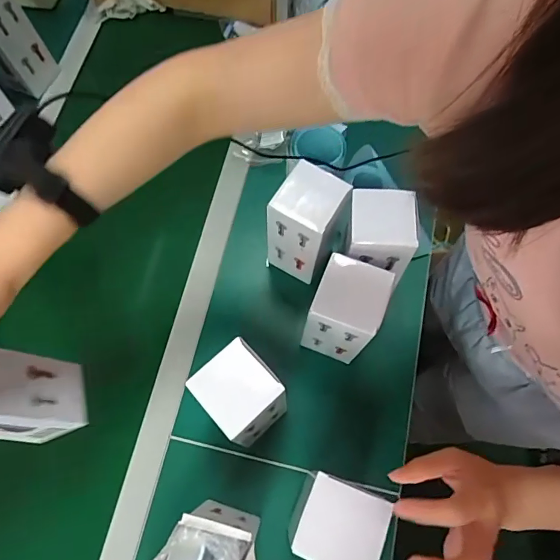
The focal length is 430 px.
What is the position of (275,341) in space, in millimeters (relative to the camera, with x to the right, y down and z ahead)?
(-6, 85, 587)

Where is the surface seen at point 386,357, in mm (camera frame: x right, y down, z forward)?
(144, 105, 585)

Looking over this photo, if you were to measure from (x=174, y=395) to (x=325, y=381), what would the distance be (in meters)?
0.21

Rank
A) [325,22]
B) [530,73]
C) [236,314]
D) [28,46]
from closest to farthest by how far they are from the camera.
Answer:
1. [530,73]
2. [325,22]
3. [236,314]
4. [28,46]

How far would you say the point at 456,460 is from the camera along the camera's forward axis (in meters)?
0.33

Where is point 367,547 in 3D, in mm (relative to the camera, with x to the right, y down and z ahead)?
(75, 228, 360)

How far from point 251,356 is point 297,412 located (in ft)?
0.60

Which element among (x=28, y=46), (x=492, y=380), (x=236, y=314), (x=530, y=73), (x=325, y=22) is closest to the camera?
(x=530, y=73)

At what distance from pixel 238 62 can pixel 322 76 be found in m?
0.09

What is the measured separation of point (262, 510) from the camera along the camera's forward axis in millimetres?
521

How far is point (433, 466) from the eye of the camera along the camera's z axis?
32.7 cm

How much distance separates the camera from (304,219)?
0.47 meters

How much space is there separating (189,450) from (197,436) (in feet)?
0.06

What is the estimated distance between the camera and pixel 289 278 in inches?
24.81

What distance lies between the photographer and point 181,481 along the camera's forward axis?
1.722 ft

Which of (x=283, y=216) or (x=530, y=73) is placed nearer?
(x=530, y=73)

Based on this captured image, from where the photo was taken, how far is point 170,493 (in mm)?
518

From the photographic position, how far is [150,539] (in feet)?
1.61

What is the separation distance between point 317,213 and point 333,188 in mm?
37

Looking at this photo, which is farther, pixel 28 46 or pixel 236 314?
pixel 28 46

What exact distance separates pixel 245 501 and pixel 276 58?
48.2cm

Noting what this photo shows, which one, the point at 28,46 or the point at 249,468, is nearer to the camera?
the point at 249,468

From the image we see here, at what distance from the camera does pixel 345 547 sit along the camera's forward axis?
0.36 m
